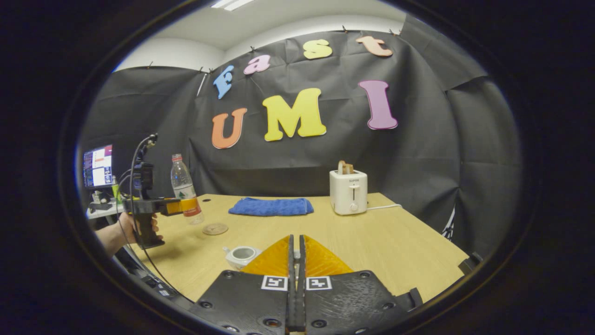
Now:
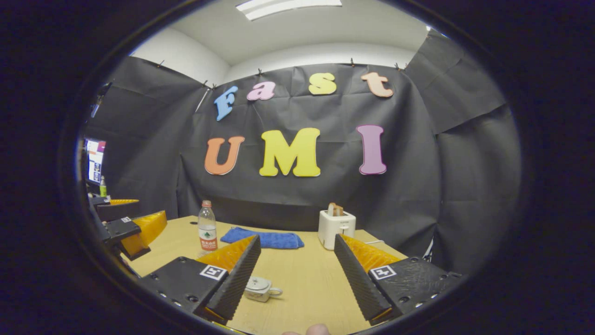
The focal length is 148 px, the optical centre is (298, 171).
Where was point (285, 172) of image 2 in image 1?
[290, 134]
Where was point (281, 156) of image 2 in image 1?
[285, 118]
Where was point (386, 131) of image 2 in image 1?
[391, 86]
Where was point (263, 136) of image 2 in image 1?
[264, 103]
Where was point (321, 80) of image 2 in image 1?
[316, 45]
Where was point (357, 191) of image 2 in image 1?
[368, 149]
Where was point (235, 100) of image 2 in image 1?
[233, 77]
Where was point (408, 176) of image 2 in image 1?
[422, 132]
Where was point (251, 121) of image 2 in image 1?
[251, 92]
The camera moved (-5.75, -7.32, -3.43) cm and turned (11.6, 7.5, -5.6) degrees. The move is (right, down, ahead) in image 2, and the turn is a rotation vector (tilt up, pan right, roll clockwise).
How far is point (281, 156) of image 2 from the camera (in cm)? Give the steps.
Match in image 1: (285, 118)
Lens distortion: too large to triangulate
Depth by eye ≈ 84.5 cm
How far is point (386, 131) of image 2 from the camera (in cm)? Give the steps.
Match in image 1: (391, 86)
Lens distortion: too large to triangulate
Depth by eye ≈ 69.7 cm
